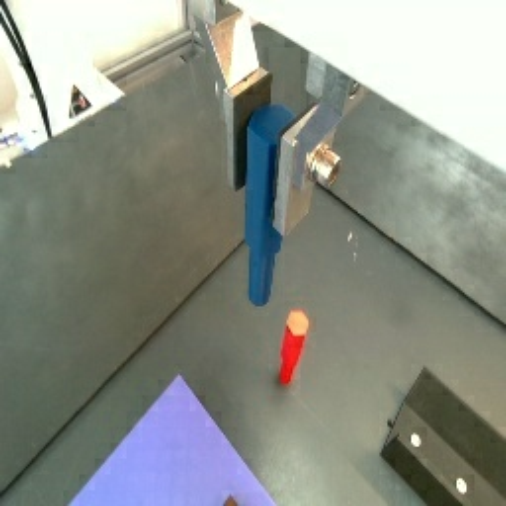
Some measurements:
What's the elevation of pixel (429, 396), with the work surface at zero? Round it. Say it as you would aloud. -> one inch
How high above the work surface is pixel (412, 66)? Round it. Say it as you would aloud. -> thirteen inches
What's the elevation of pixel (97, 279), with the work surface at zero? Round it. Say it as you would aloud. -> three inches
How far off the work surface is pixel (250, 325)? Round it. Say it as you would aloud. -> zero inches
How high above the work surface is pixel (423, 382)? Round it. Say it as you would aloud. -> one inch
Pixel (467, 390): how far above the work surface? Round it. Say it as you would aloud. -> zero inches
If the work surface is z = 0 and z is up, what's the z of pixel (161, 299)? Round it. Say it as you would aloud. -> one inch
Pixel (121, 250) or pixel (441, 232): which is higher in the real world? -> pixel (121, 250)
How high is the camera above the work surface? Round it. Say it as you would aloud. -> fourteen inches
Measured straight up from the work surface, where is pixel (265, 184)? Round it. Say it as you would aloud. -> eleven inches
